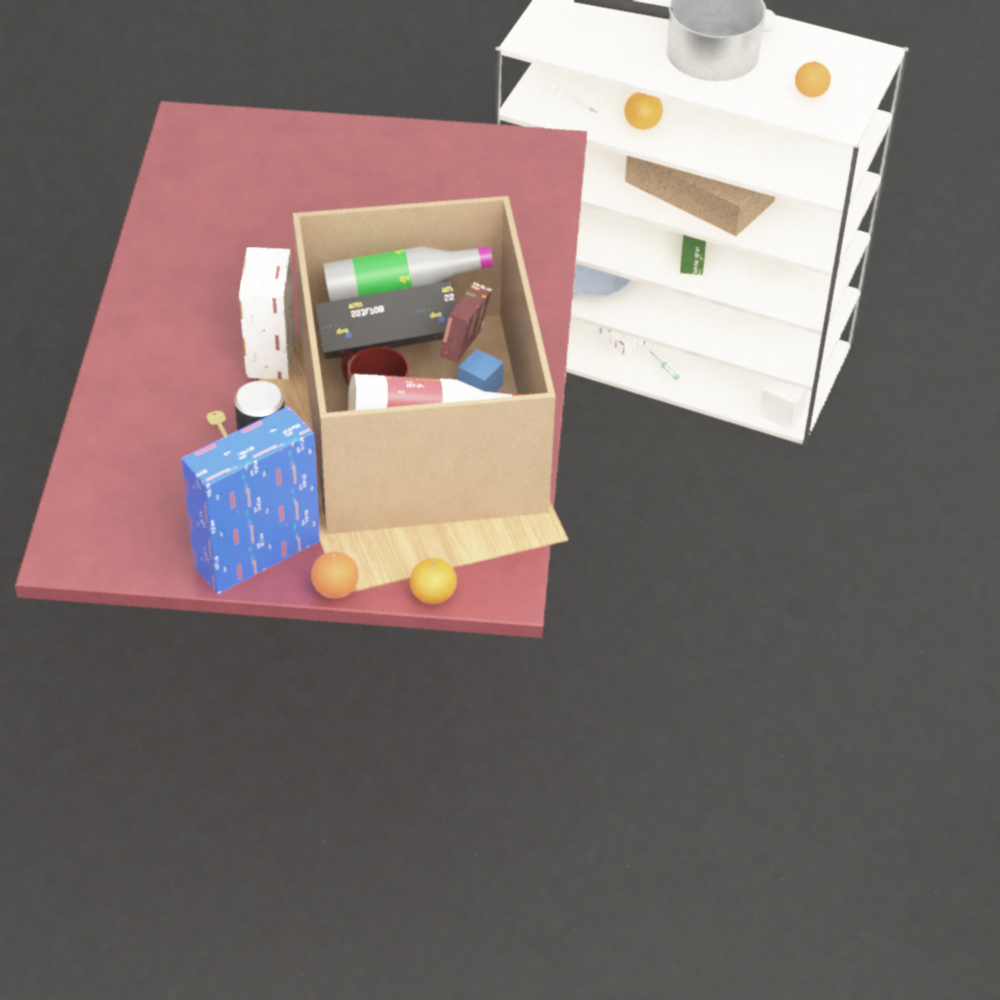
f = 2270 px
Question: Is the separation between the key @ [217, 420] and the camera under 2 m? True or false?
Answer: false

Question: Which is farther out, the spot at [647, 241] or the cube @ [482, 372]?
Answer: Comparing the spot at [647, 241] with the cube @ [482, 372], the object at greater depth is the spot at [647, 241].

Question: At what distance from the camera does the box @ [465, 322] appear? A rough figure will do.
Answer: The estimated depth of the box @ [465, 322] from the camera is 3.0 m.

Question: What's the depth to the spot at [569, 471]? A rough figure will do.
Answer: The z-distance from the camera to the spot at [569, 471] is 4.3 m.

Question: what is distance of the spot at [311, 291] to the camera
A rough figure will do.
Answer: The picture puts the spot at [311, 291] at a depth of 3.2 m.

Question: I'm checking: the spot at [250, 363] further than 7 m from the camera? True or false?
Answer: false

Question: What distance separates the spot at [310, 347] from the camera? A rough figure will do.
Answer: The distance from the camera to the spot at [310, 347] comes out to 3.0 m.

